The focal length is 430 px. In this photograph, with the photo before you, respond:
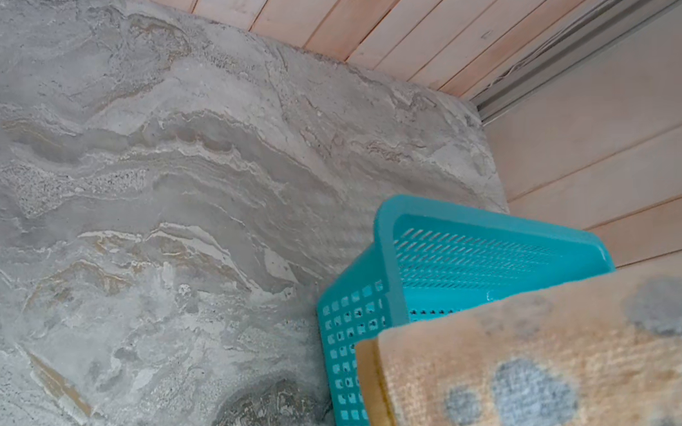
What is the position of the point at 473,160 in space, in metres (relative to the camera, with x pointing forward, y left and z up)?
(0.648, -0.162, 0.057)

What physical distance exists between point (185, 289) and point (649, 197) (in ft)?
1.907

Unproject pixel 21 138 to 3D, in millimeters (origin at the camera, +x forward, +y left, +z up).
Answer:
(241, 198, 47)

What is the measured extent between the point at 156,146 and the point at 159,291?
0.105m

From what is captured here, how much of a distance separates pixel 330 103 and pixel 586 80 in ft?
1.237

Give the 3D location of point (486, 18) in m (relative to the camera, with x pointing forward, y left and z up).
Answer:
(0.586, -0.151, 0.198)

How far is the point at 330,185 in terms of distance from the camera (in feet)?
1.411

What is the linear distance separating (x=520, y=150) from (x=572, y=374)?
1.852ft

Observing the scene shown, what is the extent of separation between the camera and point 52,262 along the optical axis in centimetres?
22.5

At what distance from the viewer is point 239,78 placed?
39.6 centimetres

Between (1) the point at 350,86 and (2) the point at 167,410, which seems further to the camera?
(1) the point at 350,86

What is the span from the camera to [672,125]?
2.061 feet

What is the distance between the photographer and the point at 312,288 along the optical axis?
36.5 cm

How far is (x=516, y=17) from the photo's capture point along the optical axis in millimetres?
610

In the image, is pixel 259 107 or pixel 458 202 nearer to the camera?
pixel 259 107

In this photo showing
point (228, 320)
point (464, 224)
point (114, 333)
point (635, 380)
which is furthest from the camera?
point (464, 224)

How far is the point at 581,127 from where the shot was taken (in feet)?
2.237

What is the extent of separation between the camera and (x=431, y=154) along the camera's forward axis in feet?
1.895

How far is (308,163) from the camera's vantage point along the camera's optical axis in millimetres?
420

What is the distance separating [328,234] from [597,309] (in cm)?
22.8

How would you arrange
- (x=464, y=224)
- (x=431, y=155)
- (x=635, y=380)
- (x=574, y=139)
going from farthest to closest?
1. (x=574, y=139)
2. (x=431, y=155)
3. (x=464, y=224)
4. (x=635, y=380)

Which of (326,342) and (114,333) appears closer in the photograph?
(114,333)

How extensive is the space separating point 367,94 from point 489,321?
36.2cm
